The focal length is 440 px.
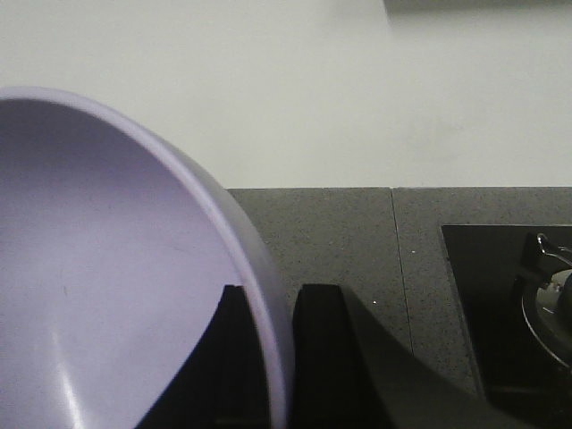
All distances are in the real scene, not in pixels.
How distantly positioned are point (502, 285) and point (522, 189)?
229 millimetres

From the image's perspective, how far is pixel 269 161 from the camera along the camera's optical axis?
723 mm

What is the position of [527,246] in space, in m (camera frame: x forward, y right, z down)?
(0.518, 0.279, 0.053)

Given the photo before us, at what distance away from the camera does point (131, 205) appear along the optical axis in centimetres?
14.4

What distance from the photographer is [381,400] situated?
66 mm

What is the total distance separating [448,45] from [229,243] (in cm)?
58.8

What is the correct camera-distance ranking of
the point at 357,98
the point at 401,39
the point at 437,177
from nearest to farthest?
the point at 401,39, the point at 357,98, the point at 437,177

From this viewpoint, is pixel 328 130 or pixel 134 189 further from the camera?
pixel 328 130

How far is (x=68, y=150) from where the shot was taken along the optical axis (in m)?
0.13

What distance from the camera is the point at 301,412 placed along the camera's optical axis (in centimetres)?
7.3

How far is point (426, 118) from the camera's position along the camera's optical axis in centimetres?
64.6

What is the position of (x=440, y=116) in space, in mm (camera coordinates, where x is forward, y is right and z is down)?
(642, 221, -121)

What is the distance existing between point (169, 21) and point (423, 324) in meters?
0.51

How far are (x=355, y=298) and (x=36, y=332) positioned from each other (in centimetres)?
11.8

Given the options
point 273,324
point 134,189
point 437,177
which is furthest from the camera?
point 437,177

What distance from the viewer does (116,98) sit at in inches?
27.37

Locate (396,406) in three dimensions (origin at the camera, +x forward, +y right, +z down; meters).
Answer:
(0.064, 0.016, 0.029)

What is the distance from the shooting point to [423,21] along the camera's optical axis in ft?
1.88

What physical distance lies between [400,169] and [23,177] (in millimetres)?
620

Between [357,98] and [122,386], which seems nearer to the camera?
[122,386]

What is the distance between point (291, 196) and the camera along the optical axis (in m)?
0.72

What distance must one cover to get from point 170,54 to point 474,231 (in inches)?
19.46

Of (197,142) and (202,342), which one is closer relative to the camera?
(202,342)
